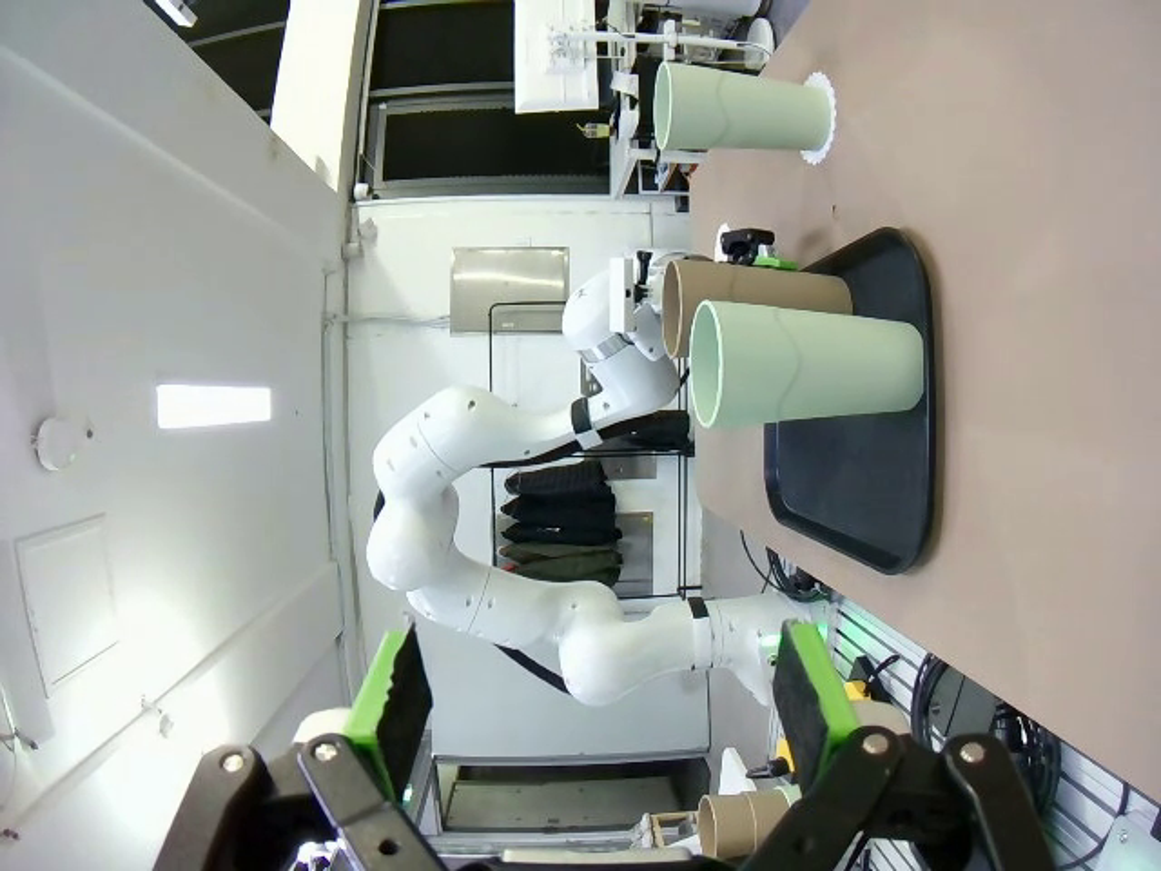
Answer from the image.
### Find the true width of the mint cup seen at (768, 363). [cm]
7.2 cm

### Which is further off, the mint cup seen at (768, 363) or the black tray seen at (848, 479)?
The black tray

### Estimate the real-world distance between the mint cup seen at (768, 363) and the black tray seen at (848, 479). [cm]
21.0 cm

